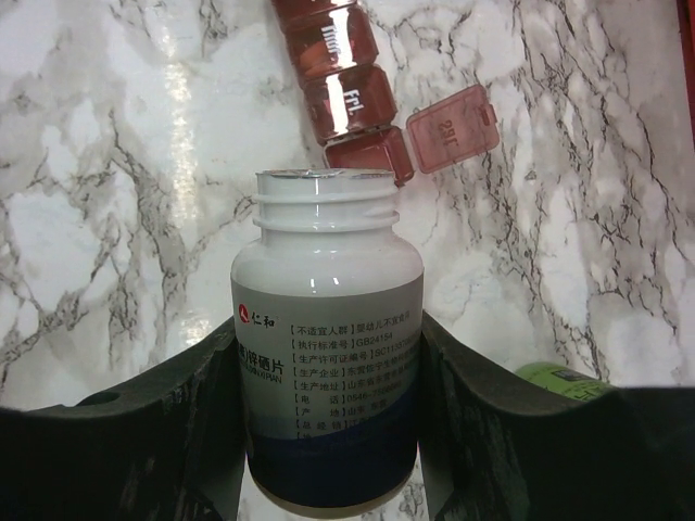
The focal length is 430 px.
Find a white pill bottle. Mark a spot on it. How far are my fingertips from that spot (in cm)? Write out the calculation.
Where the fingertips would meet: pixel (332, 319), depth ≈ 14.9 cm
White pill bottle: pixel (329, 326), depth ≈ 9.3 cm
Forward = object depth - fingertip depth = 9.3 - 14.9 = -5.6 cm
Right of the fingertips ≈ 0.2 cm
Down from the fingertips ≈ -0.6 cm
Total distance = √(forward² + right² + down²) = √((-5.6)² + 0.2² + (-0.6)²) = 5.6 cm
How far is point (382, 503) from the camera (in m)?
0.11
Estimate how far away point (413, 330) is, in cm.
10.7
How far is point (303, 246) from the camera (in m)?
0.10
